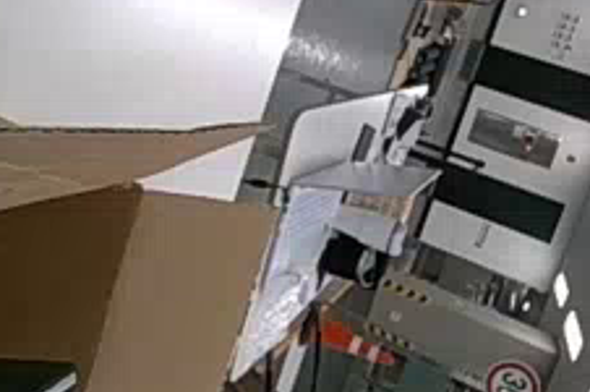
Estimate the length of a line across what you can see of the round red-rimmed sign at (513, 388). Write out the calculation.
Actual span ≈ 44.4 cm
Opposite edges: (486, 388), (541, 388)
Span in the image = 541 - 486 = 55 px
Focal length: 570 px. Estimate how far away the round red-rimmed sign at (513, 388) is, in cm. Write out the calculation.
Distance from the camera = focal length × actual span / span in the image = 570 × 44.4 / 55 = 460.1 cm
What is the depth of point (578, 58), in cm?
1010.6
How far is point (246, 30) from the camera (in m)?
0.52
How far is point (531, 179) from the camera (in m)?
10.46
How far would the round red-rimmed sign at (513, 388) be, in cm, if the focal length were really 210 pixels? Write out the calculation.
Distance from the camera = focal length × actual span / span in the image = 210 × 44.4 / 55 = 169.5 cm
